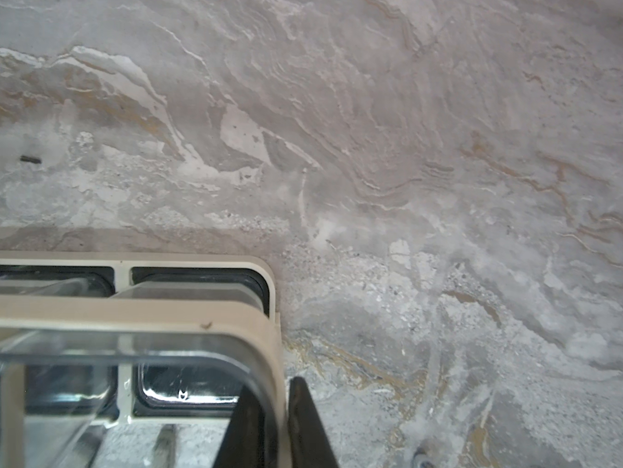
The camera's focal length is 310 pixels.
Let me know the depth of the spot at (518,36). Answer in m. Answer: The camera is 0.190 m from the spot at (518,36).
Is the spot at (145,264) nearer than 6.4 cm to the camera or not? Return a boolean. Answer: false
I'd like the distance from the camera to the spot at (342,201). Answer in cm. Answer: Looks like 18.2 cm.
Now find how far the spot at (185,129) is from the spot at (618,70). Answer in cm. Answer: Roughly 25.5 cm.
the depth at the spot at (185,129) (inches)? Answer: I'd estimate 6.6 in.
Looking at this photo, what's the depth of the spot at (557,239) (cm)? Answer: 20.1 cm or so.
